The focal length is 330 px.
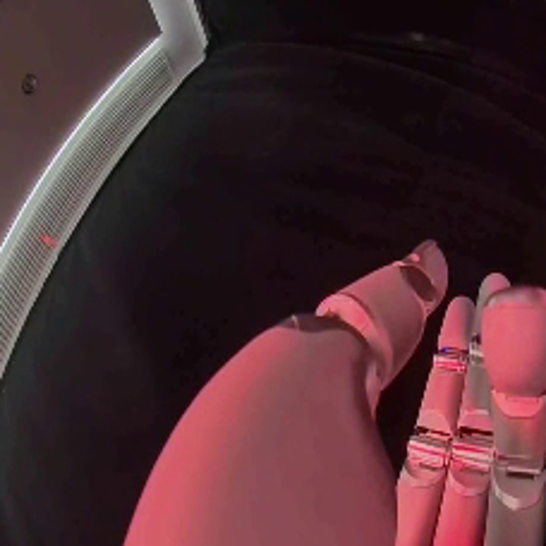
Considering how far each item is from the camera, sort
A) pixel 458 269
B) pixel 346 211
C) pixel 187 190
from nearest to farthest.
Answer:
pixel 458 269, pixel 346 211, pixel 187 190

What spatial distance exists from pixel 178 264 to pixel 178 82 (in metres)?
0.808

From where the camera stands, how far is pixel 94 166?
121.4 cm

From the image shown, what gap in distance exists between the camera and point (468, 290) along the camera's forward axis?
23.29 inches

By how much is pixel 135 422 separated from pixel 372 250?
645 mm

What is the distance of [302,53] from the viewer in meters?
1.172

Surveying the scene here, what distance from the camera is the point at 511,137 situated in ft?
2.295

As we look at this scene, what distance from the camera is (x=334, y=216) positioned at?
787 mm

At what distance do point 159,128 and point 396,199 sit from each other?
94.6 cm

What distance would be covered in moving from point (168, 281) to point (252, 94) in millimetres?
610

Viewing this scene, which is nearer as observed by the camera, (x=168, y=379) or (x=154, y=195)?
(x=168, y=379)

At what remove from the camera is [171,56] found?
131.6 cm

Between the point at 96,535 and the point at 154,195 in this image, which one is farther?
the point at 154,195

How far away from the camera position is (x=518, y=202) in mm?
622

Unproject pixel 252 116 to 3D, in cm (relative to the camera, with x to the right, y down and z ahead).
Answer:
(-8.2, -41.7, 107.8)

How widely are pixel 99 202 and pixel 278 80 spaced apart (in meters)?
0.722

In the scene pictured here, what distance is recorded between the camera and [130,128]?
1.274 meters

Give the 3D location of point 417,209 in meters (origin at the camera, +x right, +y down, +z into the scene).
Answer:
(0.330, -0.132, 0.717)

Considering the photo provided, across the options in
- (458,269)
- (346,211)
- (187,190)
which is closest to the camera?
(458,269)

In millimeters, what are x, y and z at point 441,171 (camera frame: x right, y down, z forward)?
(403, -224, 738)

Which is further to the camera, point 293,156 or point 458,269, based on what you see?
point 293,156

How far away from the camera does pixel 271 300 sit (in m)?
0.743

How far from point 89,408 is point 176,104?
951mm
